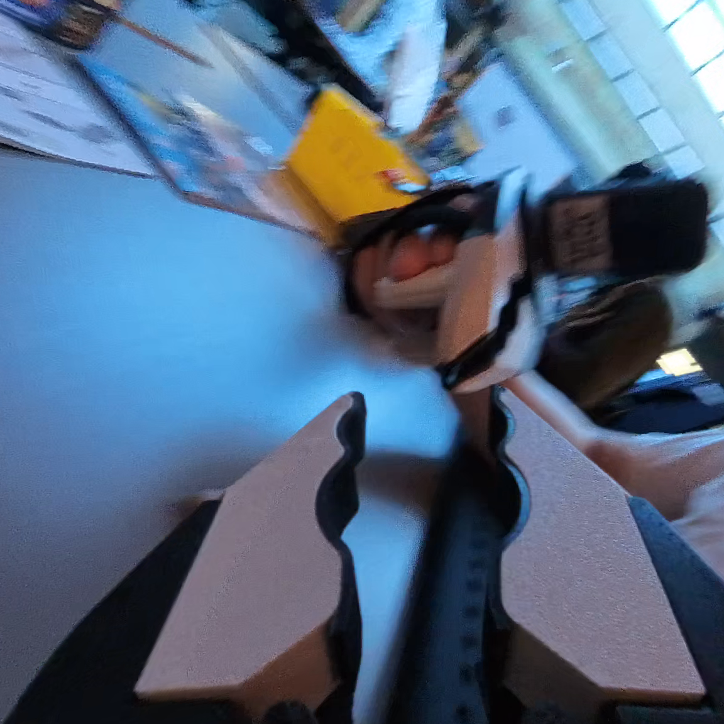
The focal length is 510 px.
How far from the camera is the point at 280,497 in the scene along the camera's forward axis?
0.310 feet

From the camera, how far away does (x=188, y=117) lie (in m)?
0.542

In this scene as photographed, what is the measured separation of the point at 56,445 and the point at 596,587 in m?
0.188

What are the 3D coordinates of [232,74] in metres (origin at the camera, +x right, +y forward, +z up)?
(-0.170, 0.824, 0.393)

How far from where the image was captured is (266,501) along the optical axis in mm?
94

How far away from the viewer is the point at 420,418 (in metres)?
0.455

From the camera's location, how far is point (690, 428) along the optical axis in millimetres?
1109

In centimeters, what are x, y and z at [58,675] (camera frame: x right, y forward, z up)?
(-3.8, 6.5, -4.1)

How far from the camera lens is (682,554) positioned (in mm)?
71

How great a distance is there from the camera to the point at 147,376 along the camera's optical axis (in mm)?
249

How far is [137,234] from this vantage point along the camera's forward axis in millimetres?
332

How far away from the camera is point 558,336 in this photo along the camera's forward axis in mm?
1131

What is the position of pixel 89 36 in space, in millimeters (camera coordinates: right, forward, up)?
(-193, 449, 231)

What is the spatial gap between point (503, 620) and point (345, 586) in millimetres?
24

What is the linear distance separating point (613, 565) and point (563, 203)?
0.818ft

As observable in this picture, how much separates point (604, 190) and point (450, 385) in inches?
6.37

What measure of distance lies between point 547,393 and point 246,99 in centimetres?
59.7
